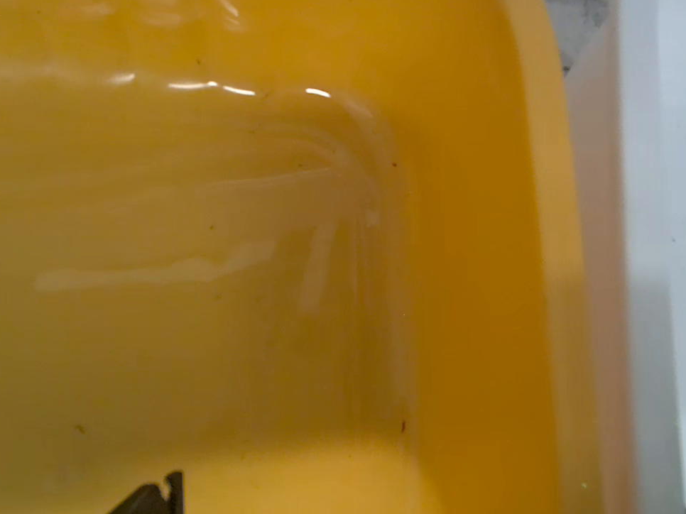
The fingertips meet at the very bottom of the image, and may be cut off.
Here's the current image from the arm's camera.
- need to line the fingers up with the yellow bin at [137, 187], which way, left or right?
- The yellow bin at [137, 187]? left.
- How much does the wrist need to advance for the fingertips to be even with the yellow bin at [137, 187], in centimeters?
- 6 centimeters more.
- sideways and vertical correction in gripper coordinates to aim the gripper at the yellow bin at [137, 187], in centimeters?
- It's 7 centimeters left and 4 centimeters up in the gripper's frame.
